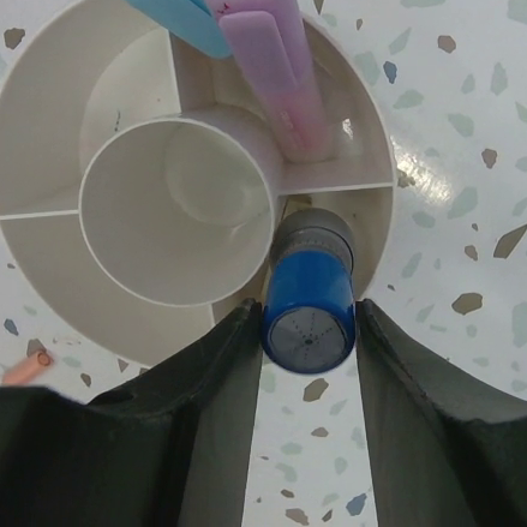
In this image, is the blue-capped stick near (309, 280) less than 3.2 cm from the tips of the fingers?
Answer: yes
